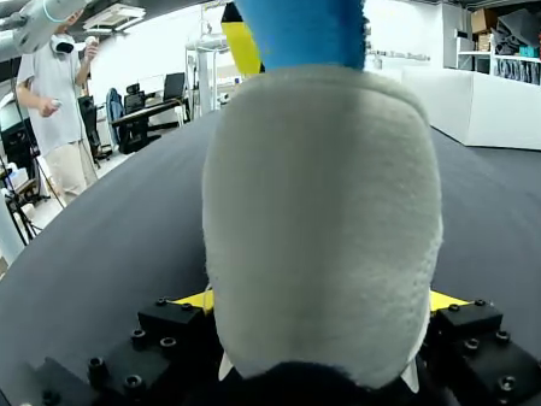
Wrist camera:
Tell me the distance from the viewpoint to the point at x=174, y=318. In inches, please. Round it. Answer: 3 inches
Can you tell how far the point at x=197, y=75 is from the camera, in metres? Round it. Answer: 1.91 metres
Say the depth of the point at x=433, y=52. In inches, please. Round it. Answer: 130 inches
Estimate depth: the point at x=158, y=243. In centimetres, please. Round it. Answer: 21 centimetres
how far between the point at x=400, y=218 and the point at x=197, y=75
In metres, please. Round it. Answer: 2.25 metres
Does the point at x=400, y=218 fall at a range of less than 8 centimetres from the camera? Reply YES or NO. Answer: YES
